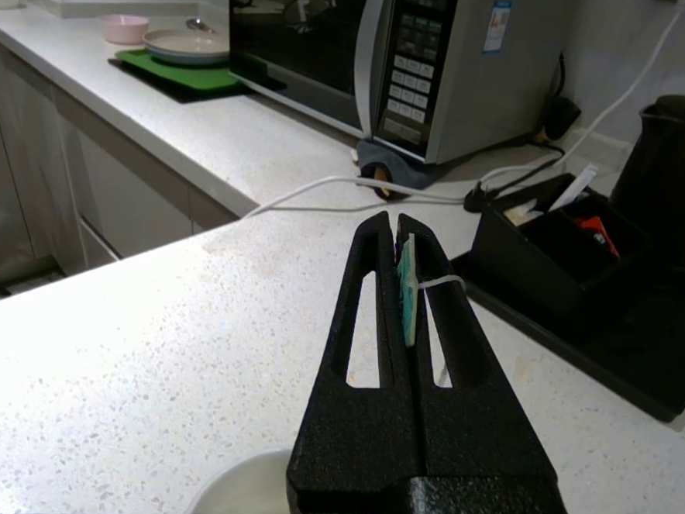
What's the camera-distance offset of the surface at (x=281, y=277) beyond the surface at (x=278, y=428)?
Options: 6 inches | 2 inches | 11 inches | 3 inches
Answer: 6 inches
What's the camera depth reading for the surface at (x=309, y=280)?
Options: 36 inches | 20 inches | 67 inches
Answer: 20 inches
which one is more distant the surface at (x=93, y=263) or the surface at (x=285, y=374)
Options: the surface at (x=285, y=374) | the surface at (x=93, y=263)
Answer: the surface at (x=93, y=263)
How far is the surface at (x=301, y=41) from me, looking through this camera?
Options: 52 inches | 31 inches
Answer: 31 inches
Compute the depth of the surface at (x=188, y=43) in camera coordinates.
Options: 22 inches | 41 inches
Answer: 41 inches
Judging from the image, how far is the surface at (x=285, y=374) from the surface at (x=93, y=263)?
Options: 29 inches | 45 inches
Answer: 45 inches
